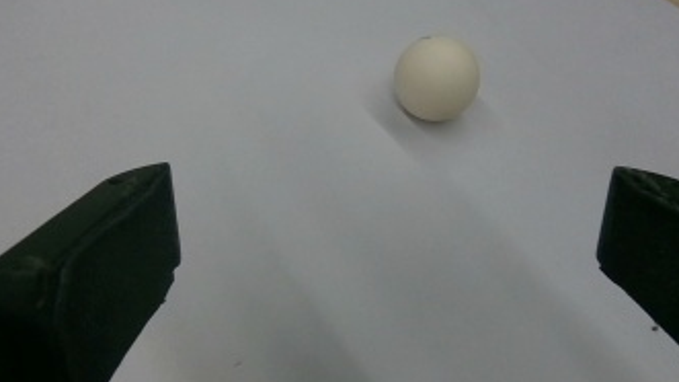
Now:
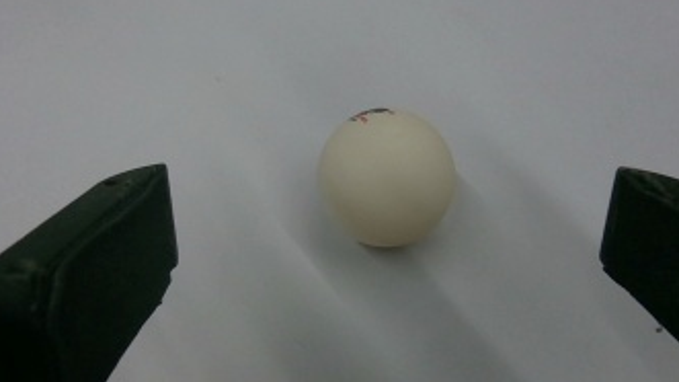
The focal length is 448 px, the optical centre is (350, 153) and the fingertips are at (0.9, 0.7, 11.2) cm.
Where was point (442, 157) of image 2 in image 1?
[473, 64]
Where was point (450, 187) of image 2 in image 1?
[475, 89]
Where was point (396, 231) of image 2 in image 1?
[439, 108]
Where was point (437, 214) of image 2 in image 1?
[467, 100]
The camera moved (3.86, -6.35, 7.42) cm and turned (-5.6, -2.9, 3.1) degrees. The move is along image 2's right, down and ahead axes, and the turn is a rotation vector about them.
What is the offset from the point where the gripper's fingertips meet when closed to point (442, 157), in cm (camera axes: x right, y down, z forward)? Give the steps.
Match in image 1: (473, 64)
Lens distortion: small
With the camera's turn undone = (473, 64) rotated by (5.6, 2.9, -3.1) degrees = (495, 8)
Disparity in y = 8 − 157 = -149 px
Pixels from centre = 8 − 153 = -145 px
Depth = (focal length × move down − pixels from centre × move ahead) ÷ disparity = (448 × (-6.35) − (-145) × 7.42) ÷ (-149) = (-2844.8 − (-1075.9)) ÷ (-149) = -1768.9 ÷ (-149) = 11.9 cm
Right of the camera = (x − centre x) × depth ÷ focal length = (442 − 350) × 11.9 ÷ 448 = 2.4 cm
Down from the camera = (y − centre y) × depth ÷ focal length = (157 − 153) × 11.9 ÷ 448 = 0.1 cm
Offset = (right, down, depth) − fingertips = (2.4, 0.1, 11.9) − (0.9, 0.7, 11.2) = (1.5, -0.6, 0.7) cm
Between the fingers? maybe
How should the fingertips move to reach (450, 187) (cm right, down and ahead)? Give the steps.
Match in image 1: (475, 89)
Lens distortion: small
With the camera's turn undone = (475, 89) rotated by (5.6, 2.9, -3.1) degrees = (498, 35)
Disparity in y = 35 − 187 = -152 px
Pixels from centre = 35 − 153 = -118 px
Depth = (focal length × move down − pixels from centre × move ahead) ÷ disparity = (448 × (-6.35) − (-118) × 7.42) ÷ (-152) = (-2844.8 − (-875.56)) ÷ (-152) = -1969.24 ÷ (-152) = 13.0 cm
Right of the camera = (x − centre x) × depth ÷ focal length = (450 − 350) × 13.0 ÷ 448 = 2.9 cm
Down from the camera = (y − centre y) × depth ÷ focal length = (187 − 153) × 13.0 ÷ 448 = 1.0 cm
Offset = (right, down, depth) − fingertips = (2.9, 1.0, 13.0) − (0.9, 0.7, 11.2) = (2.0, 0.3, 1.8) cm
Between the fingers? maybe
